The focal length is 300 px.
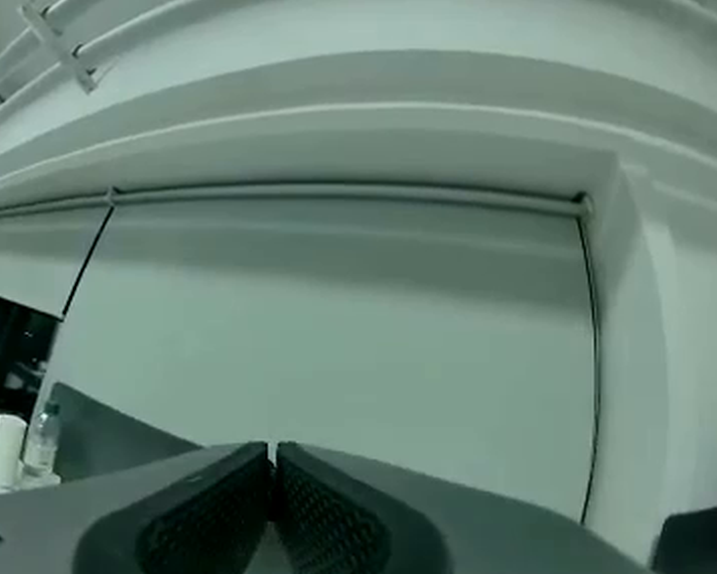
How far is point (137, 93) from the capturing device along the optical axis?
2.819ft

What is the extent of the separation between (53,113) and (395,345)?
207.0 centimetres

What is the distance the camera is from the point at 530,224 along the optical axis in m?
0.859

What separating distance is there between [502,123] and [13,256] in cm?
232.9

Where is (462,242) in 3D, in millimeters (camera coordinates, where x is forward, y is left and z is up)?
(845, -284, 120)

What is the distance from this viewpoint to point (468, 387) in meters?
0.694

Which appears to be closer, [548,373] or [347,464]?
[347,464]

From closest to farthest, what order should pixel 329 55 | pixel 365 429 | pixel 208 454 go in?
pixel 208 454, pixel 365 429, pixel 329 55

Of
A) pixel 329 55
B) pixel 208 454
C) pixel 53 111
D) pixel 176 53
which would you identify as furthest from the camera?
pixel 53 111

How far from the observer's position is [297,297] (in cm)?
80.8

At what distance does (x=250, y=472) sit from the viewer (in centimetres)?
8.8

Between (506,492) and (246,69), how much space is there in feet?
4.354

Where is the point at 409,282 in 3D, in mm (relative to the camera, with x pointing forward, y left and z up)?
(807, -133, 11)

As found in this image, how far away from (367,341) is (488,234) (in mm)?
449

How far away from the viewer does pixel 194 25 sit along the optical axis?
0.656 metres

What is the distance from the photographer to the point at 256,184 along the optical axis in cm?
96.1

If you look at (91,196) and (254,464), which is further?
(91,196)

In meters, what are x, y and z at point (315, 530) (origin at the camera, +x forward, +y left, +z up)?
(0.078, 0.009, -0.075)

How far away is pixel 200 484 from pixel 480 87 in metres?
1.044

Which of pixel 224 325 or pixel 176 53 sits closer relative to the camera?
pixel 224 325

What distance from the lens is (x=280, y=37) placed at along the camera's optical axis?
852 millimetres

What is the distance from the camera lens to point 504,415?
0.665m

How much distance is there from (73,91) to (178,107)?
32.75 inches
